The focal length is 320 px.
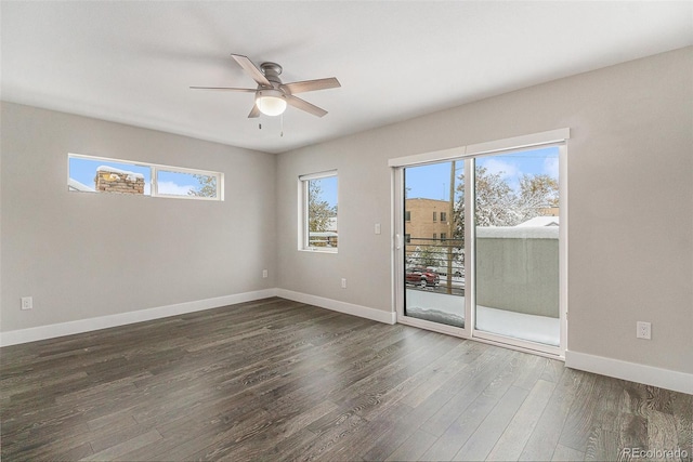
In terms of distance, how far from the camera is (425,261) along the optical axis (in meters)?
3.88

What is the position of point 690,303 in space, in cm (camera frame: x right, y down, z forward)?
(244, 52, 227)

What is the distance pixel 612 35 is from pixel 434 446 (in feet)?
9.39

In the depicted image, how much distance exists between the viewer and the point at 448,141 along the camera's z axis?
3.51 meters

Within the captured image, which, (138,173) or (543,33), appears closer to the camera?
(543,33)

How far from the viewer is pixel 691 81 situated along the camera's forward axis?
2271 mm

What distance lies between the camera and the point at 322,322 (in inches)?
159

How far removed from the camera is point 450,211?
11.8ft

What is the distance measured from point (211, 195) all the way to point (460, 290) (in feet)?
12.6

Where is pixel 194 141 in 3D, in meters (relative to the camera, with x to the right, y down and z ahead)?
(-2.21, -1.31, 4.65)

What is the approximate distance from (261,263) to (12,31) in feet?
12.9

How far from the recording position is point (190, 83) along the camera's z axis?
2885 mm

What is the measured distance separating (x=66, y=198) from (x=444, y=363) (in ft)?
14.4

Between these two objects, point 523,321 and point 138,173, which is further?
point 138,173

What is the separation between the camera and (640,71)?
2.45 m

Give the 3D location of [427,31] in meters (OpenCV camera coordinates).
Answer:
(0.54, -1.33, 2.13)

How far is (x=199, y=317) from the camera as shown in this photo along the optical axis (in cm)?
432

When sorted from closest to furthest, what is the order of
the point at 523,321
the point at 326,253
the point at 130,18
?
the point at 130,18, the point at 523,321, the point at 326,253

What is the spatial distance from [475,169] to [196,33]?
2.79 m

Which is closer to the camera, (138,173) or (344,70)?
(344,70)

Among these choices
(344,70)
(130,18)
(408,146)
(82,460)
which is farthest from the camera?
(408,146)

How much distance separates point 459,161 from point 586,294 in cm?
173

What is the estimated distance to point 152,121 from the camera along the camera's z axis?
154 inches
